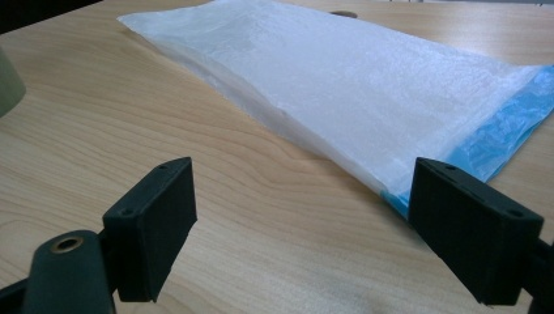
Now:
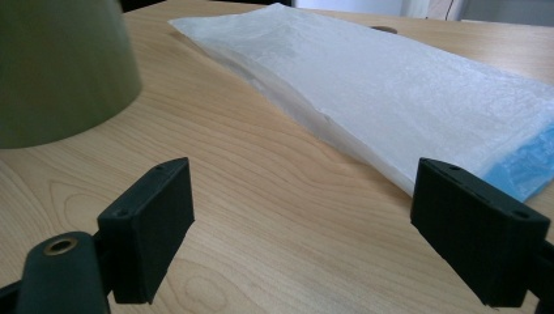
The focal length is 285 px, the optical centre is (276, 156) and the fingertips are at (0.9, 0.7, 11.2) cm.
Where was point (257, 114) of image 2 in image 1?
[213, 113]
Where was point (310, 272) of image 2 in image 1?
[268, 284]
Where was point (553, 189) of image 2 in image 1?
[510, 168]
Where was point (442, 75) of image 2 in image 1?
[401, 58]
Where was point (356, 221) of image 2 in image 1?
[317, 222]
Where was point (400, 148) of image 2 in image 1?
[361, 139]
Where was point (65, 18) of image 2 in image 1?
out of view
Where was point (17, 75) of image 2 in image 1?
out of view
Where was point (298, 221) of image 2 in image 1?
[256, 228]
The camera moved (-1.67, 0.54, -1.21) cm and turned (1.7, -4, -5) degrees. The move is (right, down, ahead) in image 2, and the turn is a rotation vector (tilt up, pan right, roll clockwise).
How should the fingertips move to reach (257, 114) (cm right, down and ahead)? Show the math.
In image 1: (213, 113)
Lens distortion: small
Corrected for the turn = (213, 113) rotated by (-1.7, 4, 5) degrees = (237, 118)
Parallax in x = 237 - 257 = -20 px
Pixels from centre = 237 - 276 = -39 px
Depth = (focal length · move right - pixels from centre · move ahead) / parallax = (285 · (-1.67) - (-39) · (-1.21)) / (-20) = (-475.95 - 47.19) / (-20) = -523.14 / (-20) = 26.2 cm
Right of the camera = (x - centre x) · depth / focal length = (257 - 276) · 26.2 / 285 = -1.7 cm
Down from the camera = (y - centre y) · depth / focal length = (114 - 156) · 26.2 / 285 = -3.9 cm
From the fingertips = (right, down, depth) - fingertips = (-1.7, -3.9, 26.2) - (0.9, 0.7, 11.2) = (-2.6, -4.6, 15.0) cm
Between the fingers? no
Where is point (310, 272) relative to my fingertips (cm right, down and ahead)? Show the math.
In image 1: (268, 284)
Lens distortion: small
Corrected for the turn = (268, 284) rotated by (-1.7, 4, 5) degrees = (276, 294)
Parallax in x = 276 - 310 = -34 px
Pixels from centre = 276 - 276 = 0 px
Depth = (focal length · move right - pixels from centre · move ahead) / parallax = (285 · (-1.67) - 0 · (-1.21)) / (-34) = (-475.95 - 0) / (-34) = -475.95 / (-34) = 14.0 cm
Right of the camera = (x - centre x) · depth / focal length = (310 - 276) · 14.0 / 285 = 1.7 cm
Down from the camera = (y - centre y) · depth / focal length = (272 - 156) · 14.0 / 285 = 5.7 cm
From the fingertips = (right, down, depth) - fingertips = (1.7, 5.7, 14.0) - (0.9, 0.7, 11.2) = (0.8, 5.0, 2.8) cm
Between the fingers? no
